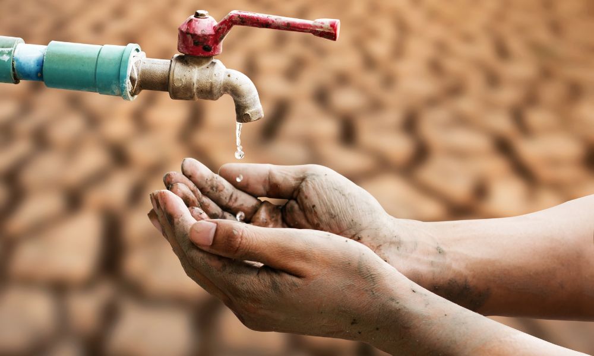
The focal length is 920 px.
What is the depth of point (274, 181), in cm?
71.1
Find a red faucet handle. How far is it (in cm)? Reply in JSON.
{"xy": [214, 32], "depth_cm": 56.2}
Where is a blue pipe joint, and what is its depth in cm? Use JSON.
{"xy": [29, 62], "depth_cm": 55.2}
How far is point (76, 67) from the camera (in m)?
0.549
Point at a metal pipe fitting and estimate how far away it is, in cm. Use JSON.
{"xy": [198, 83], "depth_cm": 57.5}
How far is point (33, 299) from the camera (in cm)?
75.3
